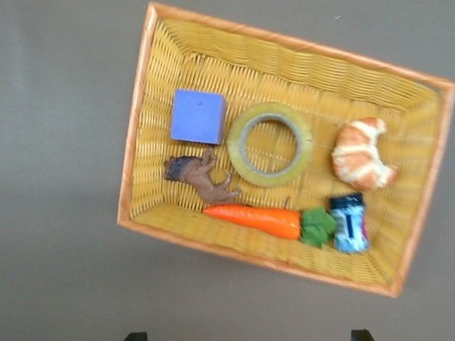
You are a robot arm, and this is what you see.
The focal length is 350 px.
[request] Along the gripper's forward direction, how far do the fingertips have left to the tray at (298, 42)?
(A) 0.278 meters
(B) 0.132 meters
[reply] A
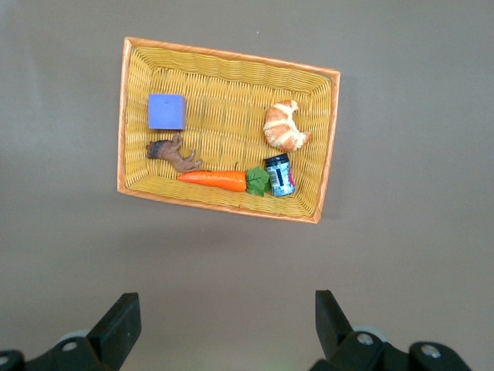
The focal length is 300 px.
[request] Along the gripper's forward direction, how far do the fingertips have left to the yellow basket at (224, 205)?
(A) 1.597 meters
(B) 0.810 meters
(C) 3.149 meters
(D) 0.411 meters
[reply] D
